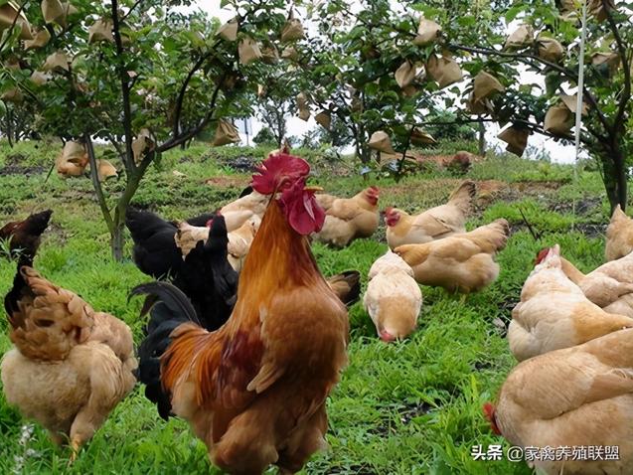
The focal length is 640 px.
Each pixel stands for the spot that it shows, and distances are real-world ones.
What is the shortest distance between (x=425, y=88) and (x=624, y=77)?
66.4 inches

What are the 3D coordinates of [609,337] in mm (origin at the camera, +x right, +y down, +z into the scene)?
(1167, 397, 2567)

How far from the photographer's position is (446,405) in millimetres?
3713

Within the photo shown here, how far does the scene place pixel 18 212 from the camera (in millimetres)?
10254

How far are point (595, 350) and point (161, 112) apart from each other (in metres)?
5.49

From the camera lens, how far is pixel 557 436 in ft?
8.06

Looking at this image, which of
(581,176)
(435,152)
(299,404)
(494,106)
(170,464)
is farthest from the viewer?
(435,152)

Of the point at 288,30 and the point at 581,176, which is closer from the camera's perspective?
the point at 288,30

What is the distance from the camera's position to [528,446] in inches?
102

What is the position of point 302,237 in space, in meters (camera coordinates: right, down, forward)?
(-0.05, 0.00, 2.54)

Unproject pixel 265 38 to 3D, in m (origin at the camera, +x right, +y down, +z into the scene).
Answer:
(-0.47, -1.84, 5.97)

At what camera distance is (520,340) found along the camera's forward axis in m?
3.59

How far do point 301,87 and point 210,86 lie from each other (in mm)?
992

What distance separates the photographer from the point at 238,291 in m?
2.71

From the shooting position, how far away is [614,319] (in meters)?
3.19

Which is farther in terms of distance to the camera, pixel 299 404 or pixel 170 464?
pixel 170 464

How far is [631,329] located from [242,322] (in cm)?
153

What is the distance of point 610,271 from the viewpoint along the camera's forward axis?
162 inches

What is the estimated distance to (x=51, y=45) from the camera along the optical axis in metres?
5.61

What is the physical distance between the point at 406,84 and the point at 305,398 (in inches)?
132

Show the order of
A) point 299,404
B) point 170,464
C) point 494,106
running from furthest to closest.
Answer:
point 494,106 > point 170,464 > point 299,404

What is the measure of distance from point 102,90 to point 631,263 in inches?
181

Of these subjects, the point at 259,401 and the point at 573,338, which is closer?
the point at 259,401
